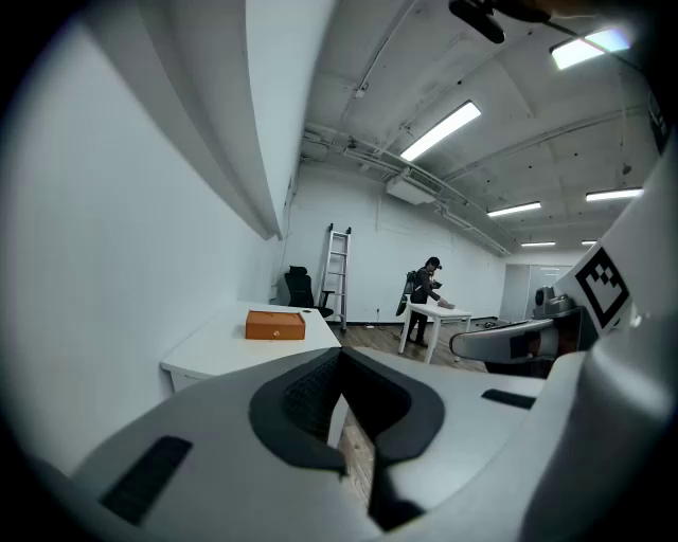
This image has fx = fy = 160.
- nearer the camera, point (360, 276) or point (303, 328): Point (303, 328).
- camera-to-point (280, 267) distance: 2.77 m.
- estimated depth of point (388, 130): 2.03 m.
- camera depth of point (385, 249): 3.45 m.
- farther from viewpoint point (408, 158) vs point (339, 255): Point (339, 255).
